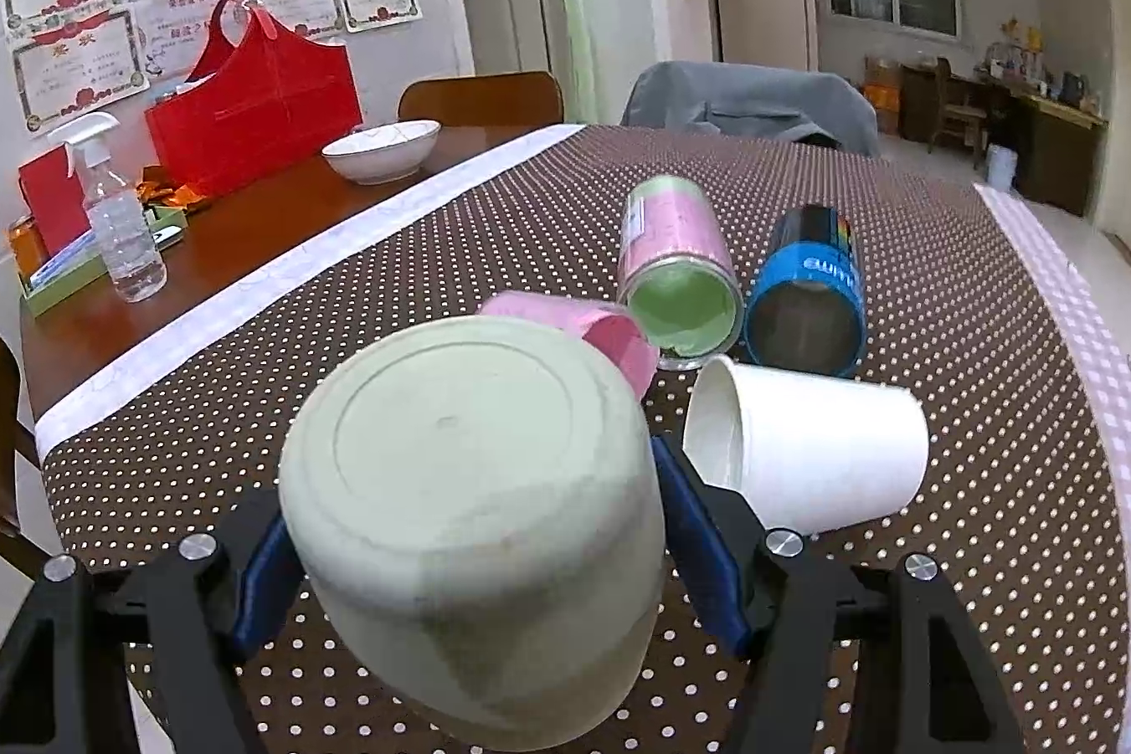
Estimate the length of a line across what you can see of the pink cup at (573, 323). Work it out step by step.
Real span ≈ 7.7 cm
Opposite edges: (513, 291), (655, 366)
Span in pixels = √((655 − 513)² + (366 − 291)²) = 161 px
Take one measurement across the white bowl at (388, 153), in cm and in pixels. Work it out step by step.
Real span ≈ 14.3 cm
Opposite edges: (333, 167), (436, 141)
Span in pixels = √((436 − 333)² + (167 − 141)²) = 106 px
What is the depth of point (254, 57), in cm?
78.6
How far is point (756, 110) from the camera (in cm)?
81.8
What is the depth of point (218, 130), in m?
0.778
